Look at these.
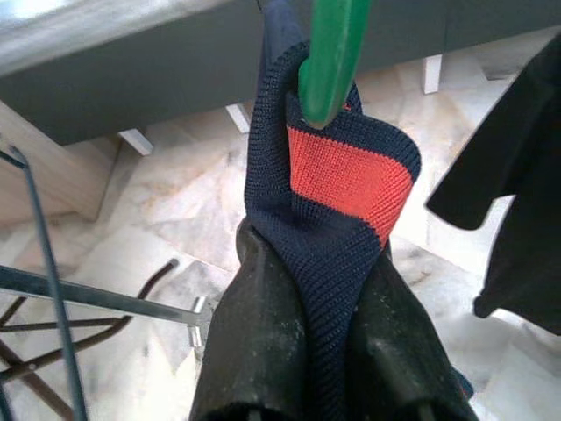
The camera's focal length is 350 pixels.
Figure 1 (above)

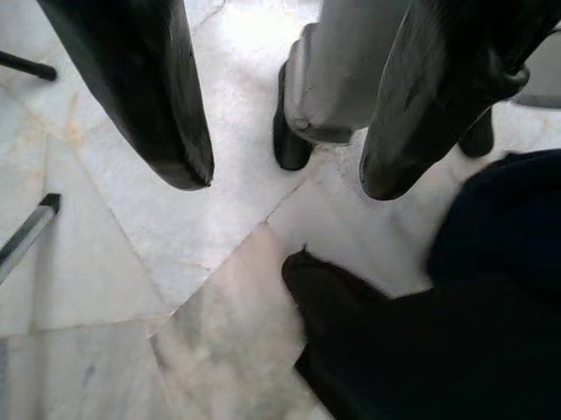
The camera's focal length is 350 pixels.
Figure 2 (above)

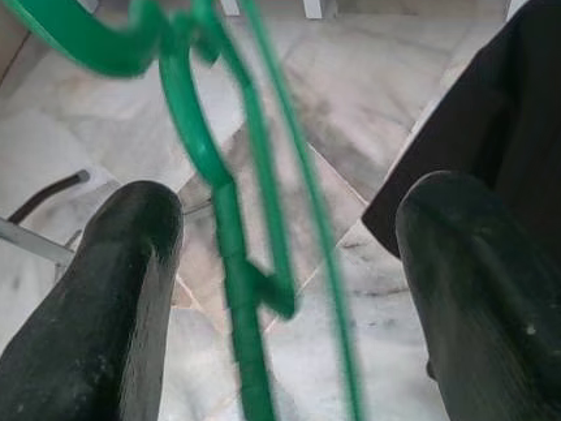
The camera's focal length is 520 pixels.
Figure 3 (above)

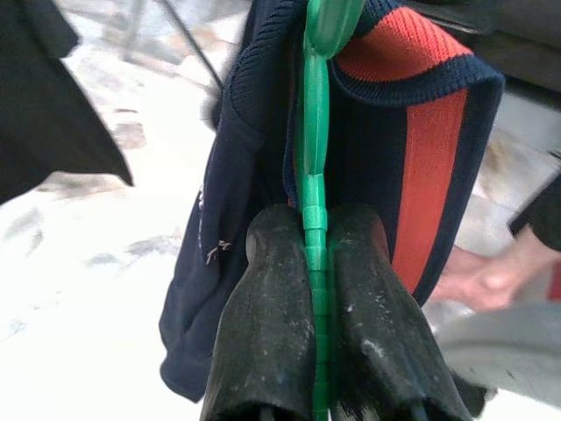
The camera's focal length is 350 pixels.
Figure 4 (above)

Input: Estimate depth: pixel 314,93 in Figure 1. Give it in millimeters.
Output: 60 millimeters or so.
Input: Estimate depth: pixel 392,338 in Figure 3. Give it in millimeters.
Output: Approximately 777 millimeters.
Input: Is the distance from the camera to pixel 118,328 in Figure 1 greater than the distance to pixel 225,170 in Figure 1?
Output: No
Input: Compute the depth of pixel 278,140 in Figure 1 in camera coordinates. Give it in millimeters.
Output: Maybe 84 millimeters.
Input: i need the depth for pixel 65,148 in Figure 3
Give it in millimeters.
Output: Pixel 65,148 in Figure 3 sits about 1031 millimeters away.
